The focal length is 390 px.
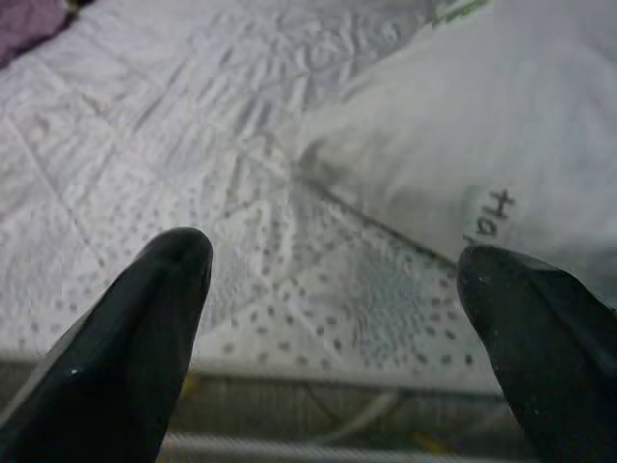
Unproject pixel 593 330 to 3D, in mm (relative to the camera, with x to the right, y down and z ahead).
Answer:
(45, 15, 61)

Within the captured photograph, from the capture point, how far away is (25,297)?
13.35 inches

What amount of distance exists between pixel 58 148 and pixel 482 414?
552 millimetres

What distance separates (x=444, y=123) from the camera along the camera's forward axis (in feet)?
0.936

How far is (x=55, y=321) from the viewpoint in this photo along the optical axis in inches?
12.65

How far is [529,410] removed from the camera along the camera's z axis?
0.074 meters

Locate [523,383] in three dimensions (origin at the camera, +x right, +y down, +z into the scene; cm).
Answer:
(4.1, 2.9, 7.6)

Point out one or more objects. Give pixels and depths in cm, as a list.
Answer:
- pillow (481, 146): 26.8 cm

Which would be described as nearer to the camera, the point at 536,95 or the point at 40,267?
the point at 536,95

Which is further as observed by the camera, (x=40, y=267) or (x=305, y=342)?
(x=40, y=267)

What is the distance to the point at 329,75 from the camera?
0.614m

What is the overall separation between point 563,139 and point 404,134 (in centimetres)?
10.6

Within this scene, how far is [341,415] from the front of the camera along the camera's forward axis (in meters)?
0.288

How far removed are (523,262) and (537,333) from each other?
0.054 ft

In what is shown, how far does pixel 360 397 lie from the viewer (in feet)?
0.926

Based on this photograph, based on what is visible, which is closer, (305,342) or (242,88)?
(305,342)

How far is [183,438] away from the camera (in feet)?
1.037

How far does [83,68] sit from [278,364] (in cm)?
64.6
